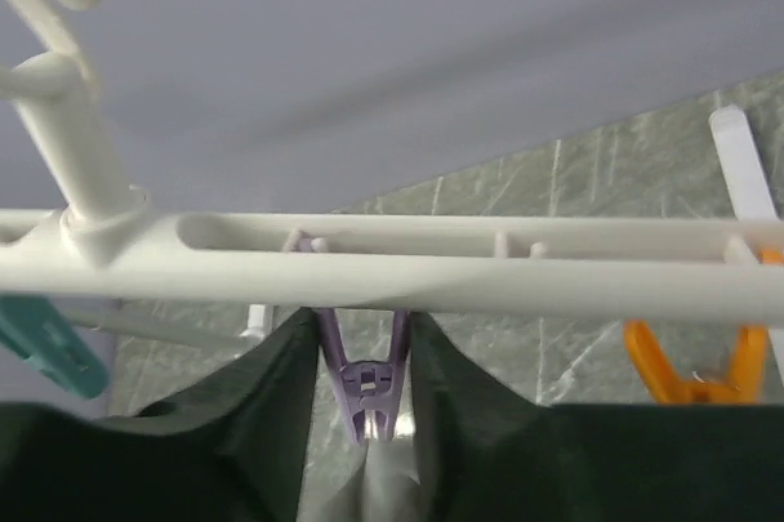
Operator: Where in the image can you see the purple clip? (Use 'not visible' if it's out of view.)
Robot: (369, 380)
